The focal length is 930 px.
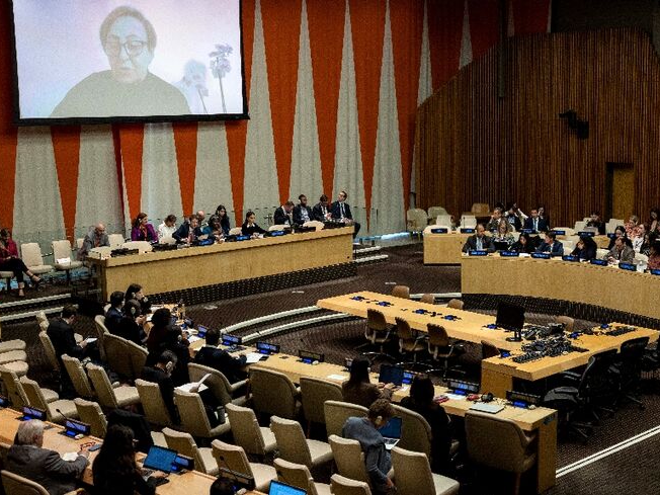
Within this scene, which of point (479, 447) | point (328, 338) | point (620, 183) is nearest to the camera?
point (479, 447)

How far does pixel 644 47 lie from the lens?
18.2 meters

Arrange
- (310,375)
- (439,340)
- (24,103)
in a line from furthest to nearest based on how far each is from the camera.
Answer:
1. (24,103)
2. (439,340)
3. (310,375)

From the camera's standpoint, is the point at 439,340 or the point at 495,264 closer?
the point at 439,340

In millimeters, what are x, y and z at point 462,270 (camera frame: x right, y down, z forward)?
(2110, 372, 14844)

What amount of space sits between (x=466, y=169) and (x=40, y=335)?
1304cm

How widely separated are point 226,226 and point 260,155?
310cm

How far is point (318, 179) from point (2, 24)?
24.1ft

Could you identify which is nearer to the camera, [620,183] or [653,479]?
[653,479]

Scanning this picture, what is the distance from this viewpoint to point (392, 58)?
20.9m

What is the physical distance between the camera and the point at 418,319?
1149 cm

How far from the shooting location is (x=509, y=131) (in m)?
20.8

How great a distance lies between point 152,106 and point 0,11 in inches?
117

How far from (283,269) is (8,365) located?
643cm

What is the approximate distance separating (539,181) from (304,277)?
22.6ft

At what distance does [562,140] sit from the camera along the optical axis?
65.1 ft

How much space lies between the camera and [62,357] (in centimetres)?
946

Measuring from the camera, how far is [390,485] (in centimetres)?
684

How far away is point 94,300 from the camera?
45.8 ft

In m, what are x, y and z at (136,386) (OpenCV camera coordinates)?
(-1.83, 1.31, 8.89)

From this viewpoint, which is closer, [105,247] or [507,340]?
[507,340]

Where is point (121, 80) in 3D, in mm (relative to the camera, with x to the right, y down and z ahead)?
(-3643, -2928, 16491)

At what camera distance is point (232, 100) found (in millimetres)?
18215
